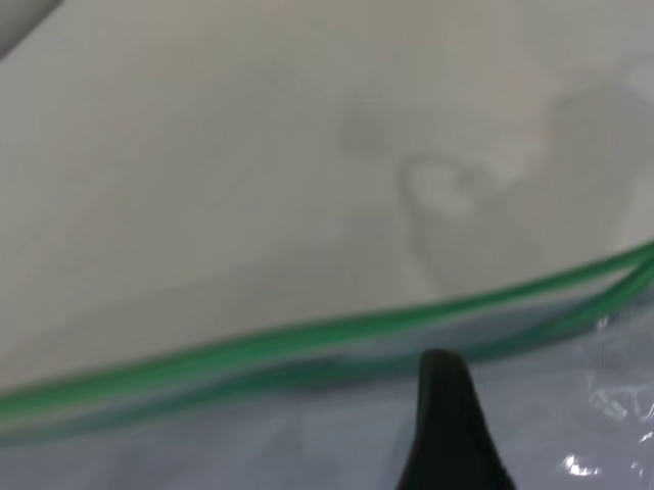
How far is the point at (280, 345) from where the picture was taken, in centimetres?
approx. 30.9 centimetres
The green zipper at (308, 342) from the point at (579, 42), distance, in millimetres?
approx. 286 millimetres
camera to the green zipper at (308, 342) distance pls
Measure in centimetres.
approx. 31.0 centimetres
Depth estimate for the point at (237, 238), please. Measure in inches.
approx. 12.6 inches
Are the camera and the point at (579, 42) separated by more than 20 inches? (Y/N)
N
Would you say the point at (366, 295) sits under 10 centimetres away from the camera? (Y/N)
N
